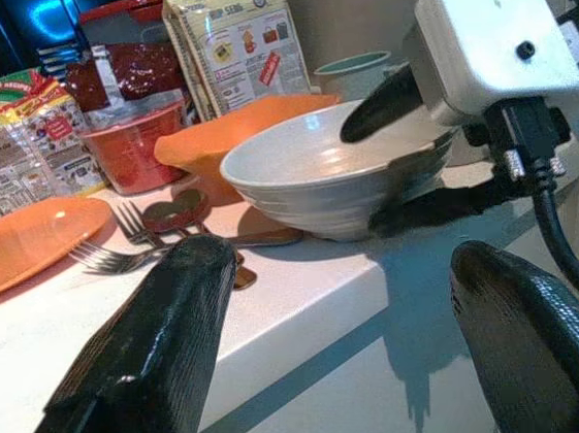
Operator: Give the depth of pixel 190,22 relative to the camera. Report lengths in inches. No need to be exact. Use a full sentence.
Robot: Relative to the camera, pixel 190,22 sits at a depth of 20 inches.
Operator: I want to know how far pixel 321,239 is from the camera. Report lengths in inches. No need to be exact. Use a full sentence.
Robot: The z-distance from the camera to pixel 321,239 is 11 inches.
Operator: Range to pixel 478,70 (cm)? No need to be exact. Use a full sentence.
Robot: The distance between the lens and pixel 478,70 is 12 centimetres.
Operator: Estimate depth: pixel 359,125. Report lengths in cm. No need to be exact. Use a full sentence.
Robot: The distance between the lens and pixel 359,125 is 24 centimetres.
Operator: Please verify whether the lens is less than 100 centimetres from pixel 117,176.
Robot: Yep
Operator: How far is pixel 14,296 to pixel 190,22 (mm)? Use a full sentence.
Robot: A string stretched from pixel 14,296 to pixel 190,22 would measure 346 millimetres.
